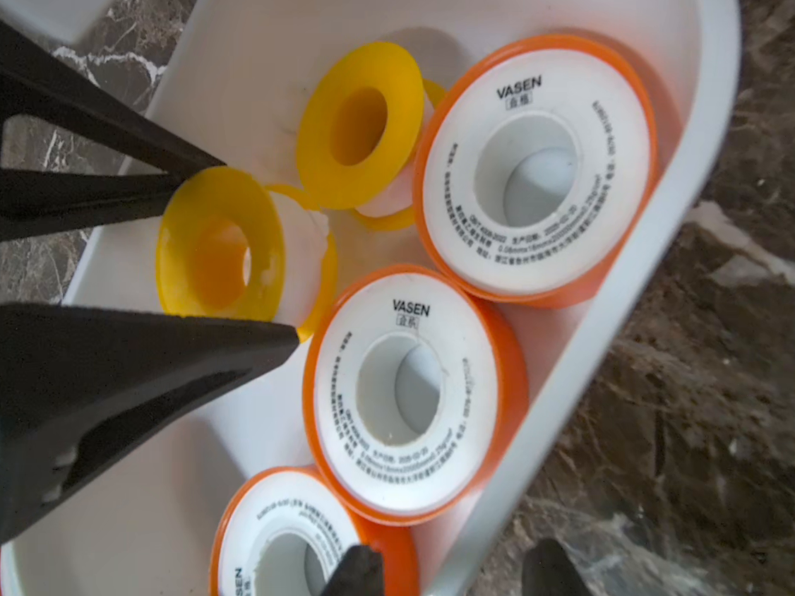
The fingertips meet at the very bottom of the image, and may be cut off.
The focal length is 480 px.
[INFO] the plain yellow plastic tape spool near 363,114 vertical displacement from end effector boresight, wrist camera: Up by 0.07 metres
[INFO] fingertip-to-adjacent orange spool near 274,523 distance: 0.09 metres
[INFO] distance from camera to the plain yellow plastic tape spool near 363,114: 0.18 metres
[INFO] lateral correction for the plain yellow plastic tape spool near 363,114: Left by 0.03 metres
